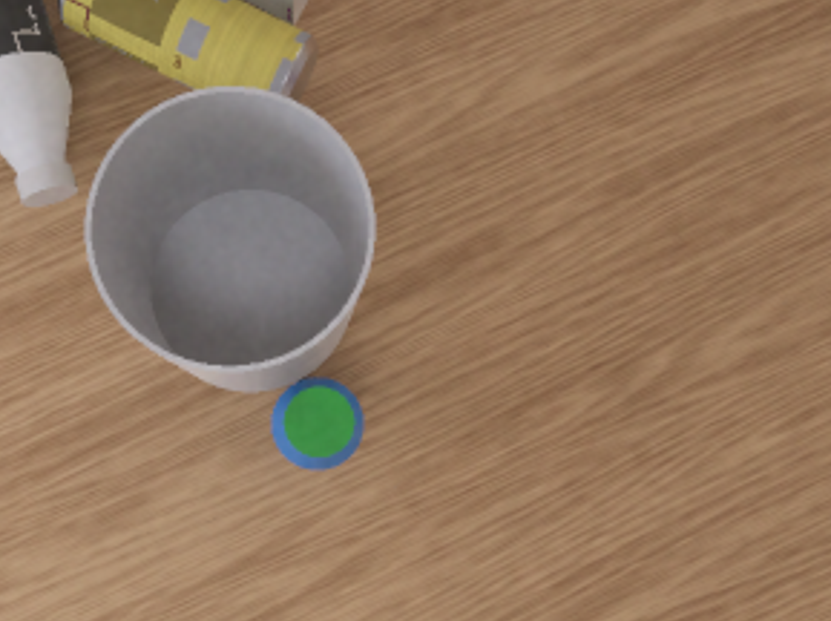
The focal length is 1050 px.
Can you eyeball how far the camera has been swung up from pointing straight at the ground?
about 9 degrees

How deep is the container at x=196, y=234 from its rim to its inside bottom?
about 163 millimeters

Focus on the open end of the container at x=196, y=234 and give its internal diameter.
about 109 millimeters

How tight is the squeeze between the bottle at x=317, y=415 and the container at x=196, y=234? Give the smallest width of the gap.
about 5 millimeters

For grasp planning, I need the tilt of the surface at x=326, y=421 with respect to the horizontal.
about 0 degrees

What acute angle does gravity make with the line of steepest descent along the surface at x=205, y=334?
about 90 degrees

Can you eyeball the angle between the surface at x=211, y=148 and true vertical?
about 0 degrees

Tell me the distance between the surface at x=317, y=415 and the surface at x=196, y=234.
about 174 millimeters

